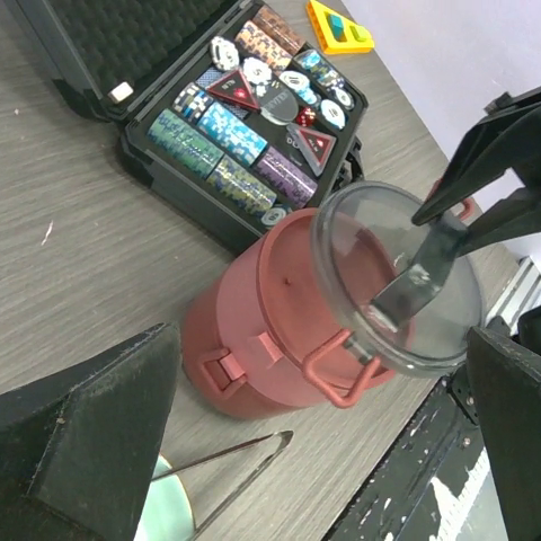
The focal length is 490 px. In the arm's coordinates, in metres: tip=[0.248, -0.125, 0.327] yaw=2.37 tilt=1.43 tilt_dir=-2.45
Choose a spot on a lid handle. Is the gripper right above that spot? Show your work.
Lid handle: pixel (311, 378)
Spot straight below the gripper: (93, 465)
Offset right in the picture ≈ 0.077 m
Offset up in the picture ≈ 0.033 m
Picture right, in the arm's axes = (cos(yaw), sin(yaw)) = (cos(2.37), sin(2.37)) = (-0.717, 0.697)
Picture up, in the arm's axes = (-sin(yaw), cos(yaw)) = (-0.697, -0.717)
Move = offset right * picture right + offset up * picture up = 0.077 * (-0.717, 0.697) + 0.033 * (-0.697, -0.717) = (-0.078, 0.030) m
Target = tip + move = (0.248, -0.125) + (-0.078, 0.030) = (0.170, -0.095) m
Distance to move = sqrt((-0.078)^2 + 0.030^2) = 0.084 m
Lined up (within 0.02 m)? 0.084 >= 0.02, so no
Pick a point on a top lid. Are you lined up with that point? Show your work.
Top lid: pixel (374, 205)
Spot straight below the gripper: (93, 465)
Offset right in the picture ≈ 0.097 m
Offset up in the picture ≈ 0.143 m
Picture right, in the arm's axes = (cos(yaw), sin(yaw)) = (cos(2.37), sin(2.37)) = (-0.717, 0.697)
Picture up, in the arm's axes = (-sin(yaw), cos(yaw)) = (-0.697, -0.717)
Move = offset right * picture right + offset up * picture up = 0.097 * (-0.717, 0.697) + 0.143 * (-0.697, -0.717) = (-0.169, -0.035) m
Target = tip + move = (0.248, -0.125) + (-0.169, -0.035) = (0.079, -0.160) m
Distance to move = sqrt((-0.169)^2 + (-0.035)^2) = 0.173 m
Lined up (within 0.02 m)? 0.173 >= 0.02, so no
